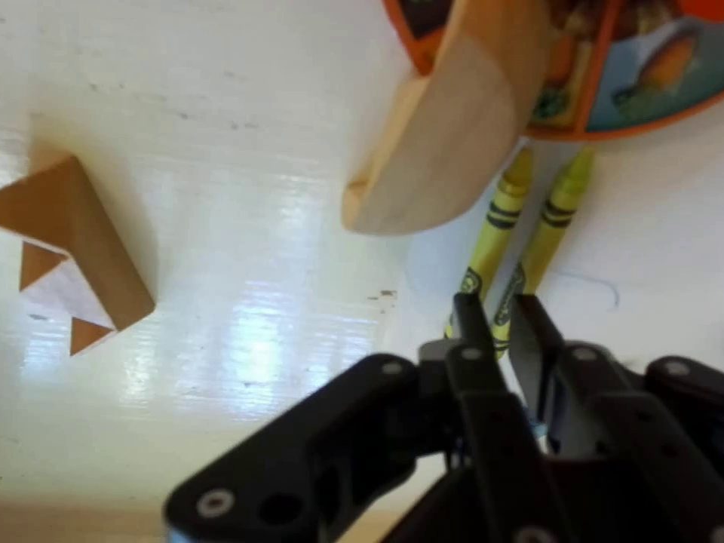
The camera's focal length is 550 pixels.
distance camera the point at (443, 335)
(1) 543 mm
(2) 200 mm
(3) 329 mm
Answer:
2
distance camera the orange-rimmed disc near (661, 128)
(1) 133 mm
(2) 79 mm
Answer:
1
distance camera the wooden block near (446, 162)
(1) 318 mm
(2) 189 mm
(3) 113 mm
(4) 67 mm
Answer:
3
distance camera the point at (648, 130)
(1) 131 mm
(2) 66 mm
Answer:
1
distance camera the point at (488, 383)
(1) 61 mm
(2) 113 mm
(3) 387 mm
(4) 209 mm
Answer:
2
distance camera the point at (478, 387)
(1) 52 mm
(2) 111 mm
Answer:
2
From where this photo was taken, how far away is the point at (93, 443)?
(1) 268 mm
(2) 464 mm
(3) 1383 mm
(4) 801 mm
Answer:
1
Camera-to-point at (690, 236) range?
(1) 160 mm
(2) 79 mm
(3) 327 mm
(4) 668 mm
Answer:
1
